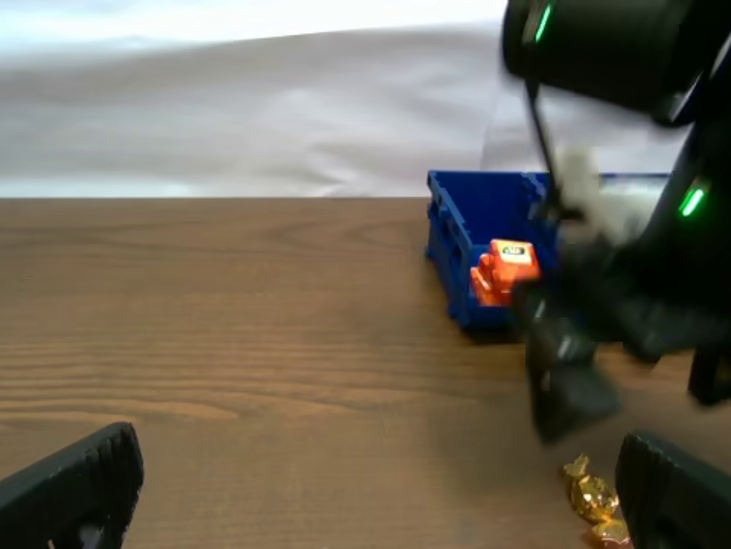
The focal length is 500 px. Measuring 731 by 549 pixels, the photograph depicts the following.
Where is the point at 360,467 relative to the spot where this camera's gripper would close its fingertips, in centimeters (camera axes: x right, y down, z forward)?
(-0.4, 7.8, 19.5)

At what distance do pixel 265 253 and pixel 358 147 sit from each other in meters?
0.18

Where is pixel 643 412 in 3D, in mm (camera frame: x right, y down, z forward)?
(190, 94, 334)

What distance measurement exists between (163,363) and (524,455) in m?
0.26

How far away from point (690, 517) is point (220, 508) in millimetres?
250

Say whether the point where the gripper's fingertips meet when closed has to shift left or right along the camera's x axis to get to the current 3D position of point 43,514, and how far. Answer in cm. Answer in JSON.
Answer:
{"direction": "left", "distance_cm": 4.9}

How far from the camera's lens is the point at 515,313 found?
0.725 feet

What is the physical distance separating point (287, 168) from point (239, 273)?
0.18m

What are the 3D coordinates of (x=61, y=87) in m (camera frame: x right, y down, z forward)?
(-0.329, -0.202, 0.532)

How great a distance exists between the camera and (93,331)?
386 mm

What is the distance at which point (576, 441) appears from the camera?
312 millimetres

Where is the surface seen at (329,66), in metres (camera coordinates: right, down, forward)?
(-0.039, -0.225, 0.533)

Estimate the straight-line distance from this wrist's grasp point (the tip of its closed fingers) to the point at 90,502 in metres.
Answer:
0.05

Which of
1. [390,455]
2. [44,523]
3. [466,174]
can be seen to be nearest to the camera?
[44,523]

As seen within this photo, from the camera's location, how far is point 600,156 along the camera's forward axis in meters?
0.61

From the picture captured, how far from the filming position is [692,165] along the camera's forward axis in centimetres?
17.3

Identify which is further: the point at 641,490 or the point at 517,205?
the point at 517,205

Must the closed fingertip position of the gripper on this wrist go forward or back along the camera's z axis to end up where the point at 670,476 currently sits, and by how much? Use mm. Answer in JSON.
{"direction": "back", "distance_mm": 20}

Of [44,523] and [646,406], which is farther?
[646,406]

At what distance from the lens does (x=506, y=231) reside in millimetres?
508

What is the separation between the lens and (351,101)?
1.817 ft

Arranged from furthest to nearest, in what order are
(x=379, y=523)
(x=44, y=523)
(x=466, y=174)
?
(x=466, y=174), (x=379, y=523), (x=44, y=523)

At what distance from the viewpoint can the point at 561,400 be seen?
0.19 metres

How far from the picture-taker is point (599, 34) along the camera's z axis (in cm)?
15.8

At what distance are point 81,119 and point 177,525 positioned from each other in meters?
0.48

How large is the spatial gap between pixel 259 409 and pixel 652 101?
0.28 metres

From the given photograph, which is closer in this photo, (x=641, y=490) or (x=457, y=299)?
(x=641, y=490)
